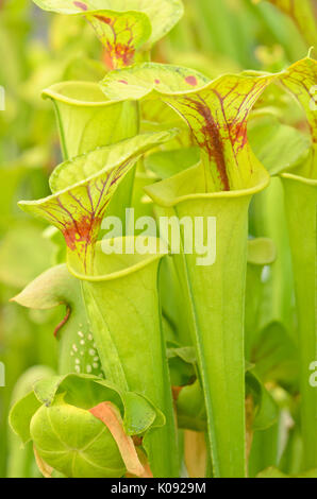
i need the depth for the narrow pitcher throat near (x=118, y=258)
57.8 cm

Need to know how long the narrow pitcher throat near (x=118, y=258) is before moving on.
6.0 cm

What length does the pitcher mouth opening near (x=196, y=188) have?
7.4 cm

